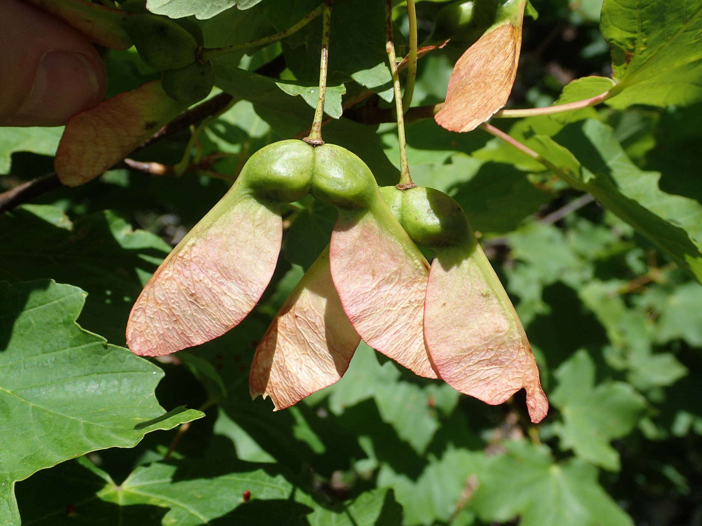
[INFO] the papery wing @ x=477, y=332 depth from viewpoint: 4.5 in.
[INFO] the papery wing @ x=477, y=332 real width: 0.5 in.
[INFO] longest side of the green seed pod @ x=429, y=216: 0.5 in.
